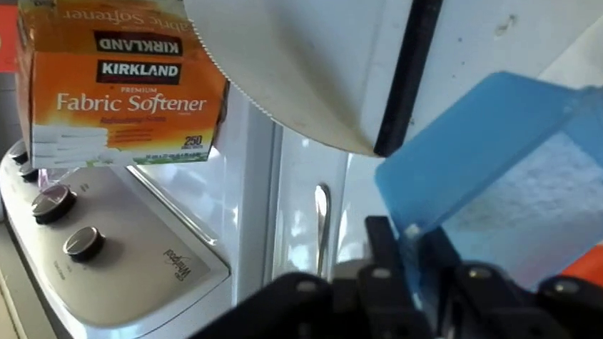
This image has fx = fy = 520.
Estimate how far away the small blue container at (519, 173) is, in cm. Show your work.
Real size ≈ 6.2 cm
Edges: (461, 99), (581, 255)
Size in pixels = √((581 − 461)² + (255 − 99)²) = 197 px
Distance from the camera = focal length × real size / size in pixels = 520 × 6.2 / 197 = 16.4 cm
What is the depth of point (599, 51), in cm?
25.2
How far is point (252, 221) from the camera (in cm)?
58.3
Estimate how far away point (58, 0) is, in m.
0.470
